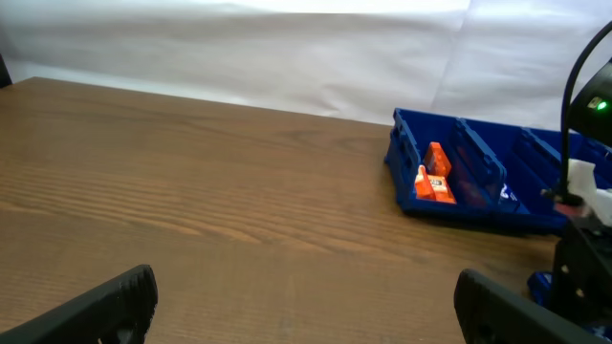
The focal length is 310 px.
(1) how far r the fingers from the tray at column 497, row 182
Solution: Approximately 34.4 centimetres.
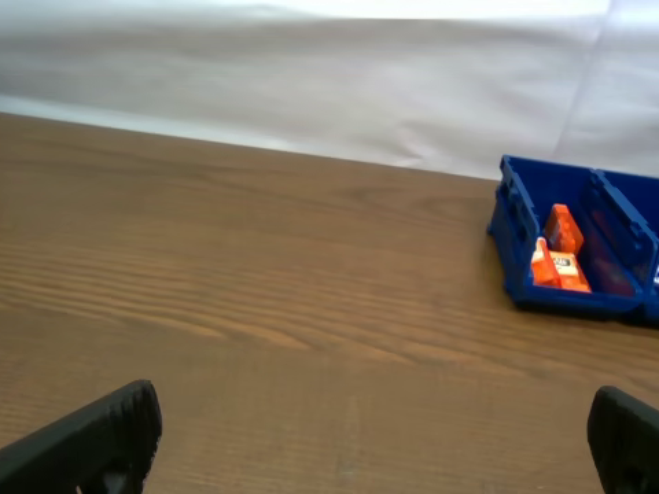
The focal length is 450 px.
(2) how far r the fingers from the tray at column 581, row 297
Solution: Approximately 32.0 centimetres.
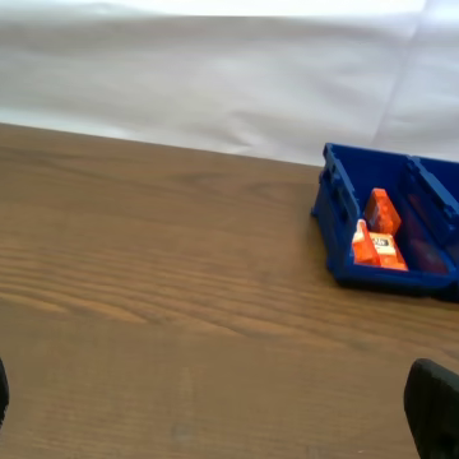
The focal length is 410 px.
(3) how far r the fingers from the tray at column 436, row 260
Solution: Approximately 35.0 centimetres.
